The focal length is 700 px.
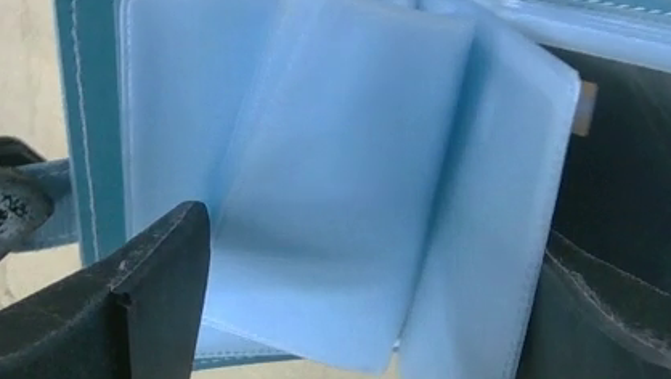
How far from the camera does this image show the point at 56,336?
3.16 inches

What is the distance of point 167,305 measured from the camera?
118mm

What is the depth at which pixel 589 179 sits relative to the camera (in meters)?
0.137

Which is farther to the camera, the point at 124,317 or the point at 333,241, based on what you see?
the point at 333,241

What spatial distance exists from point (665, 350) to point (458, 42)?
7.0 centimetres

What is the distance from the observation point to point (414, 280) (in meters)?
0.149

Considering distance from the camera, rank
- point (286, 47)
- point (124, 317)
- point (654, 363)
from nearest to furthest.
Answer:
point (654, 363)
point (124, 317)
point (286, 47)

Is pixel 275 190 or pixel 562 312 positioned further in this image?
pixel 275 190

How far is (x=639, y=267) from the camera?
13.6 cm

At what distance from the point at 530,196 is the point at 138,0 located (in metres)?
0.077

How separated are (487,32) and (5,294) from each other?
12.54 inches

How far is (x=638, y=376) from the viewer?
72 millimetres

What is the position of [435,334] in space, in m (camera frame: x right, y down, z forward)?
(0.020, 0.029, 0.141)

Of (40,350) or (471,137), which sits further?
(471,137)

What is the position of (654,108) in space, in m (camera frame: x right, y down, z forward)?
(0.058, -0.015, 0.125)

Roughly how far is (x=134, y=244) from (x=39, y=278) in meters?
0.242

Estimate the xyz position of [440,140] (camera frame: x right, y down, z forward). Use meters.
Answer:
(0.020, -0.010, 0.133)

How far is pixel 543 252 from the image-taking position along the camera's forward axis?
107mm

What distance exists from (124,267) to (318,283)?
5.1cm

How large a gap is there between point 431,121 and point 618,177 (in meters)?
0.038

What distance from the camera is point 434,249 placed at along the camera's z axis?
5.59 inches

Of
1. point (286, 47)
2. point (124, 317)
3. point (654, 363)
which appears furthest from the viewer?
point (286, 47)

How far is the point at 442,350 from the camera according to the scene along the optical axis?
137 mm
